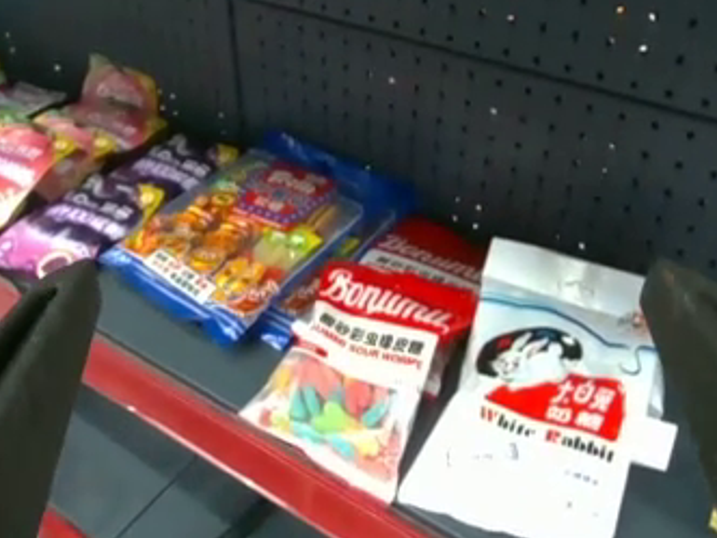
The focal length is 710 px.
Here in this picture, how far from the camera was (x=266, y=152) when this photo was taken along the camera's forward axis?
0.722 metres

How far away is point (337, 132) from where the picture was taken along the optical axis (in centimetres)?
71.1

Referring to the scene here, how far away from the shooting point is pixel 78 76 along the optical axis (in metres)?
0.897

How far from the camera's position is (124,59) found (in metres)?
0.828

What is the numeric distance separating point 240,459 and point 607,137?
375mm

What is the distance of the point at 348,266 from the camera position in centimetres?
58.0

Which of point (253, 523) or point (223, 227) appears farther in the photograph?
point (253, 523)

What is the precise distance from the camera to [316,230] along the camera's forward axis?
0.634 m

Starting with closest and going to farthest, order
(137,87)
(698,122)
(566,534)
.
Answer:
(566,534), (698,122), (137,87)

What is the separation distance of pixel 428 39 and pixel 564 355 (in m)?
0.283

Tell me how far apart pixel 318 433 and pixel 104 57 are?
580 mm

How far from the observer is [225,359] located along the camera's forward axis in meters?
0.554

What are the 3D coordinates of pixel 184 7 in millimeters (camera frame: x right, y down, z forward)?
(-176, -265, 729)

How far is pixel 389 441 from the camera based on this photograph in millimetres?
487

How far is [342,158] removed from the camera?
72.9 centimetres

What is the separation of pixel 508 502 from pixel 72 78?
0.760 metres

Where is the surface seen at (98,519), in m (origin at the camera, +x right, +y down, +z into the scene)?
(-0.333, 0.323, 0.877)

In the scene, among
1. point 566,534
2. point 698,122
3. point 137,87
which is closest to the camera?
point 566,534

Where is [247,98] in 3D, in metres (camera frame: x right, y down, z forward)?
(-0.116, -0.178, 0.754)

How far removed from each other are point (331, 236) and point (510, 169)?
166mm

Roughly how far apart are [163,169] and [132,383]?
0.859 feet

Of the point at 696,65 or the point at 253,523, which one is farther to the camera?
the point at 253,523

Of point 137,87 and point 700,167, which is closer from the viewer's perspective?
point 700,167
